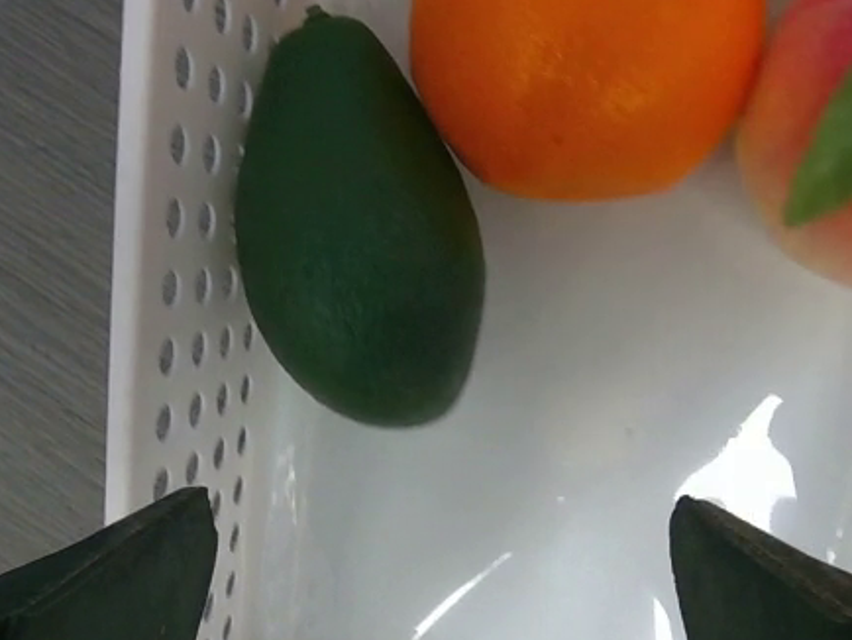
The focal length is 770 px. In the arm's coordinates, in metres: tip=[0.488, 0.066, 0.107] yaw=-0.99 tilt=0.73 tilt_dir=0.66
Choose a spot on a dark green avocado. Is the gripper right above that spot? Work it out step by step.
Dark green avocado: pixel (362, 266)
Spot straight below the gripper: (463, 433)
Error right in the picture ≈ -0.021 m
Error up in the picture ≈ 0.047 m
Picture right, in the arm's axes = (cos(yaw), sin(yaw)) = (cos(-0.99), sin(-0.99)) = (0.549, -0.836)
Picture up, in the arm's axes = (-sin(yaw), cos(yaw)) = (0.836, 0.549)
Move = error right * picture right + error up * picture up = -0.021 * (0.549, -0.836) + 0.047 * (0.836, 0.549) = (0.028, 0.043) m
Goal = tip + move = (0.488, 0.066) + (0.028, 0.043) = (0.516, 0.109) m
Length of the move = sqrt(0.028^2 + 0.043^2) = 0.051 m
Lined up (within 0.02 m)? 0.051 >= 0.02, so no
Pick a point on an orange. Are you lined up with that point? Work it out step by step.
Orange: pixel (580, 73)
Spot straight below the gripper: (463, 433)
Error right in the picture ≈ 0.025 m
Error up in the picture ≈ 0.084 m
Picture right, in the arm's axes = (cos(yaw), sin(yaw)) = (cos(-0.99), sin(-0.99)) = (0.549, -0.836)
Picture up, in the arm's axes = (-sin(yaw), cos(yaw)) = (0.836, 0.549)
Move = error right * picture right + error up * picture up = 0.025 * (0.549, -0.836) + 0.084 * (0.836, 0.549) = (0.084, 0.025) m
Goal = tip + move = (0.488, 0.066) + (0.084, 0.025) = (0.572, 0.091) m
Length of the move = sqrt(0.084^2 + 0.025^2) = 0.088 m
Lined up (within 0.02 m)? 0.088 >= 0.02, so no
